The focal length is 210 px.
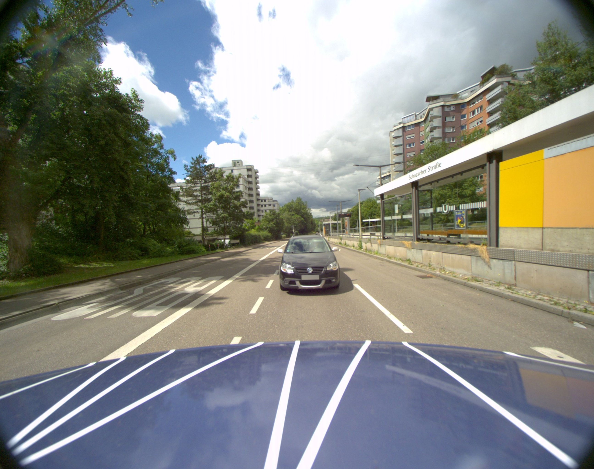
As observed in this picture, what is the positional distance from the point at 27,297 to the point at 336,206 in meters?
26.1

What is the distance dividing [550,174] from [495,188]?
116cm

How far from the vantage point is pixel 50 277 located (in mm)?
8184

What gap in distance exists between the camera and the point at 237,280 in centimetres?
775

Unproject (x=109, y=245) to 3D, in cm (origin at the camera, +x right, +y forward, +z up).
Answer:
(-1299, 1440, -60)

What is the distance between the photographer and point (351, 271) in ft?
28.6

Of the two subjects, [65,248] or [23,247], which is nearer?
[23,247]

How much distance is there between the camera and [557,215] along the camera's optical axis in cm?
392

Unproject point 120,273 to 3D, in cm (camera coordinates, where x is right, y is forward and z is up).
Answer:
(-756, 889, -157)

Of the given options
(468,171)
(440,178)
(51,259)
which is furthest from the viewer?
(51,259)

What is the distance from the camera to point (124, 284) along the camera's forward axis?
7.40 metres

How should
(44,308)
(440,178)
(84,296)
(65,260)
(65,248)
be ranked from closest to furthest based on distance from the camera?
(44,308)
(84,296)
(440,178)
(65,260)
(65,248)

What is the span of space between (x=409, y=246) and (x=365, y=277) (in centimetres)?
315

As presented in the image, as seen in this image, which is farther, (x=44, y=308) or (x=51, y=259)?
(x=51, y=259)

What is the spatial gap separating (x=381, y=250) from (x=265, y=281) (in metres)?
8.12

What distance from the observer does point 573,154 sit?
3.68 m

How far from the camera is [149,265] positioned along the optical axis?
11.1 m

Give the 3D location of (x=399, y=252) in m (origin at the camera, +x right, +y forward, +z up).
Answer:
(4.99, 10.25, -0.78)

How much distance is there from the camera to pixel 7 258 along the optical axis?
8.64 m

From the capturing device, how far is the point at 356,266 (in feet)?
32.7

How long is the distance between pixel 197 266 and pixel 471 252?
38.5 ft

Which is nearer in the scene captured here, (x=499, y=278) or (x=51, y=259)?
(x=499, y=278)

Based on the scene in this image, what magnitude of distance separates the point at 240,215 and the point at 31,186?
19.0 meters
